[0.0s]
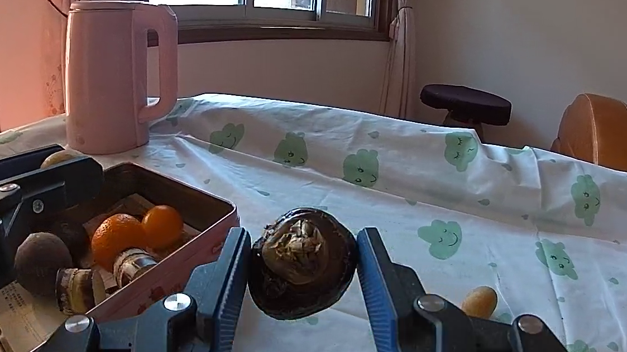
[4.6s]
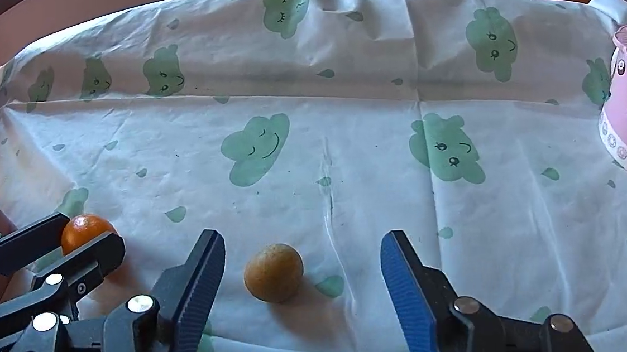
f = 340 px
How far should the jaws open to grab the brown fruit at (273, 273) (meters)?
0.027
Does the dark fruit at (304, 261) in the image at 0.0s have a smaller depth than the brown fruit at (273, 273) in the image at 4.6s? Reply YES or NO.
YES
